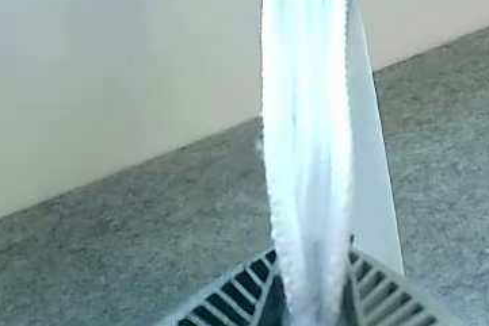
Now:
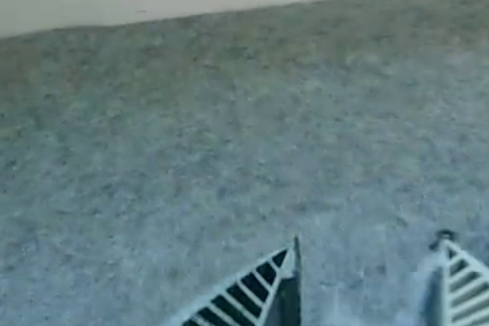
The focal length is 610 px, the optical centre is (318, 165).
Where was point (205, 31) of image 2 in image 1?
[69, 200]
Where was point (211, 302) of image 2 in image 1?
on the gripper
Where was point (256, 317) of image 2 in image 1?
on the gripper
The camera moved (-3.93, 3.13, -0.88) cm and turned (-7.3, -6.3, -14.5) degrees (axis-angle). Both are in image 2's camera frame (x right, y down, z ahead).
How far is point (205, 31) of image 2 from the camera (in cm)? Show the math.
Match in image 1: (69, 200)
Lens distortion: small
Without the rotation = (69, 200) rotated by (7.3, 6.3, 14.5) degrees = (151, 70)
Parallax in x = 151 - 205 = -54 px
Pixels from centre = 151 - 318 = -167 px
Depth = (focal length × move right - pixels from centre × move ahead) / parallax = (610 × (-3.93) - (-167) × (-0.88)) / (-54) = (-2397.3 - 146.96) / (-54) = -2544.26 / (-54) = 47.1 cm
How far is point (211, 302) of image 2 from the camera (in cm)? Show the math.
Match in image 1: it moves with the camera, so can't triangulate
Depth by eye ≈ 11.5 cm
